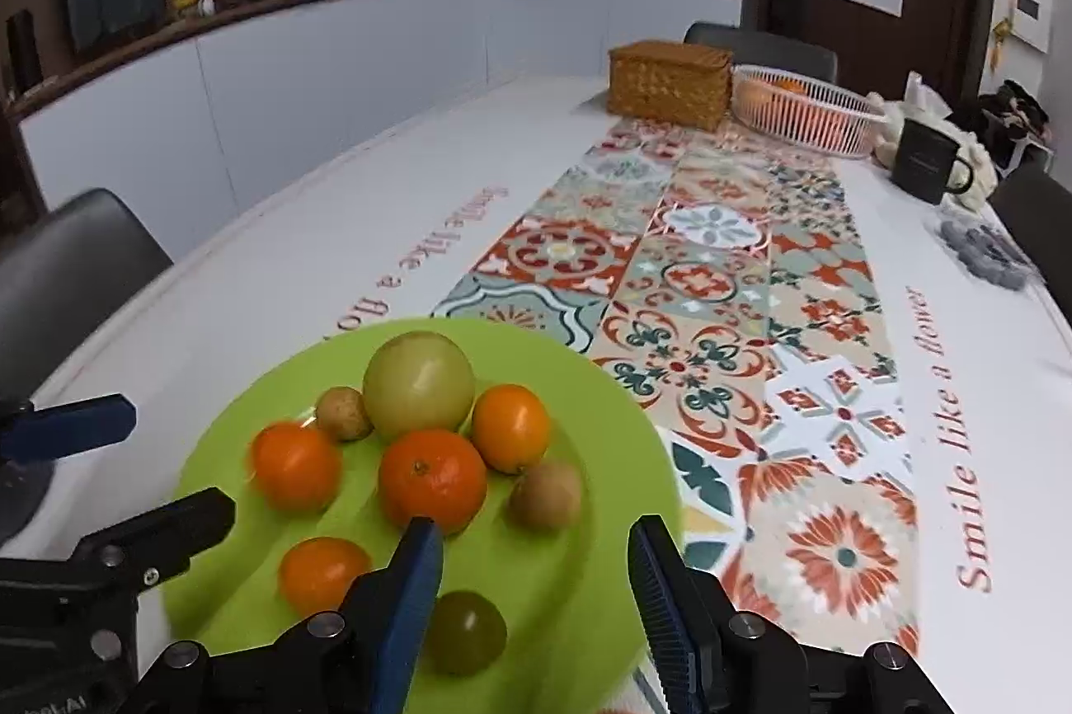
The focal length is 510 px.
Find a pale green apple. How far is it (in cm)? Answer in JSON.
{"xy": [419, 380], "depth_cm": 20.2}
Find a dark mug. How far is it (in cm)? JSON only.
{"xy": [928, 160], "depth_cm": 45.6}
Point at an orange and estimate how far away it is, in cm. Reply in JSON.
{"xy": [295, 467], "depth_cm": 18.3}
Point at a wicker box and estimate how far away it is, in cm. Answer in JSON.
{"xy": [670, 83], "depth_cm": 57.2}
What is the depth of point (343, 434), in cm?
22.2
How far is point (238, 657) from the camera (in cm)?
7.0
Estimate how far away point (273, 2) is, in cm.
74.9
